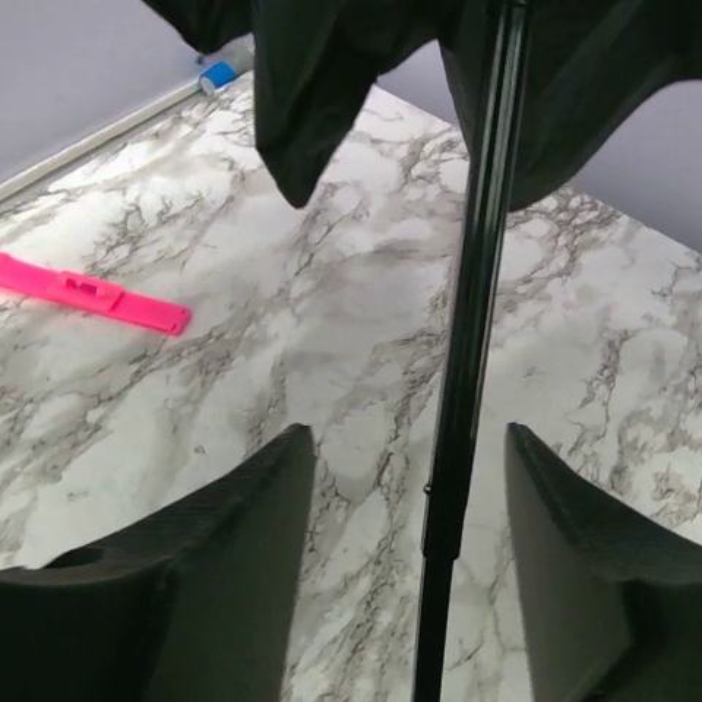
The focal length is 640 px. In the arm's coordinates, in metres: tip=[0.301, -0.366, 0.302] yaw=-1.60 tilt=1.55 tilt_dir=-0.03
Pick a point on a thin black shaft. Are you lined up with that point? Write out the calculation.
Thin black shaft: pixel (495, 142)
Going straight down, the gripper lands at: (352, 690)
Gap right in the image ~ 0.008 m
Gap up in the image ~ 0.027 m
Image right, in the arm's axes = (cos(yaw), sin(yaw)) = (cos(-1.60), sin(-1.60)) = (-0.029, -1.000)
Image up, in the arm's axes = (-sin(yaw), cos(yaw)) = (1.000, -0.029)
Move = gap right * image right + gap up * image up = 0.008 * (-0.029, -1.000) + 0.027 * (1.000, -0.029) = (0.027, -0.009) m
Target = tip + move = (0.301, -0.366) + (0.027, -0.009) = (0.328, -0.375) m
Length of the move = sqrt(0.027**2 + (-0.009)**2) = 0.028 m
Lined up (within 0.02 m)? 0.028 >= 0.02, so no
